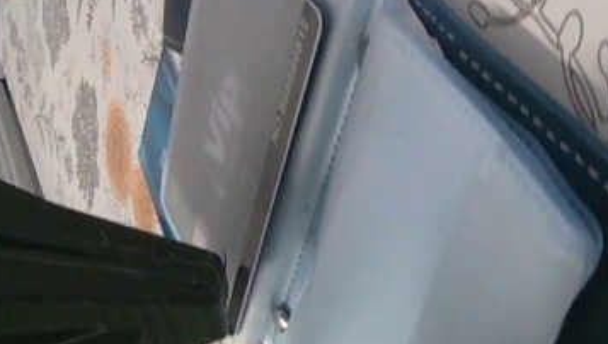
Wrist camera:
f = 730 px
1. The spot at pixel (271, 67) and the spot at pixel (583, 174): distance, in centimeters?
That's roughly 7.4 centimeters.
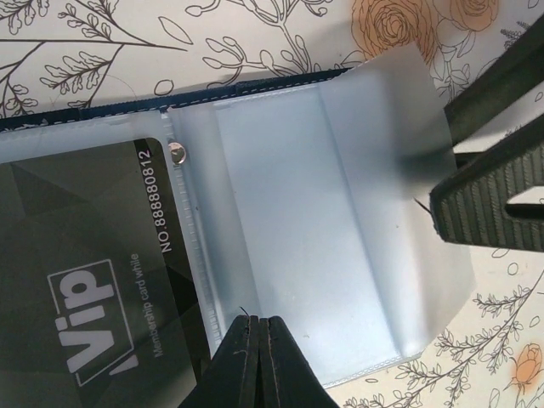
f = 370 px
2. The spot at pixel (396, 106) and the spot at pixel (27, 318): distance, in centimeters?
That's roughly 11.7 centimeters.
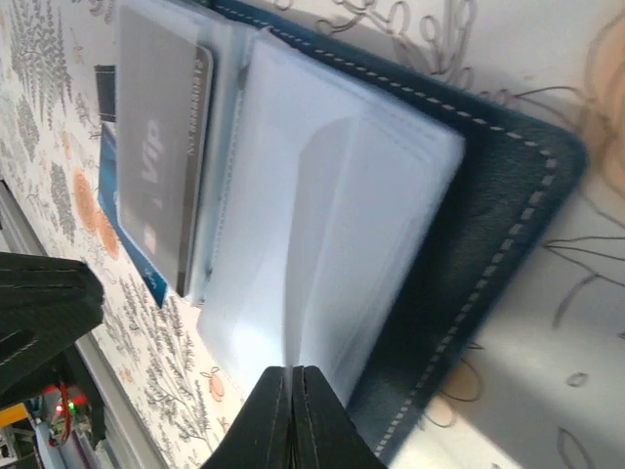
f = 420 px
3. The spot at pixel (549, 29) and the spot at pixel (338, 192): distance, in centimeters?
That's roughly 4.3 centimeters.
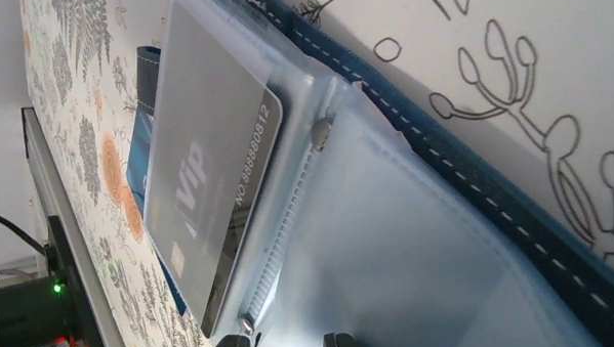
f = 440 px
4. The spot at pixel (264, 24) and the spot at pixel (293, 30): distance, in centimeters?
That's roughly 0.7 centimeters.
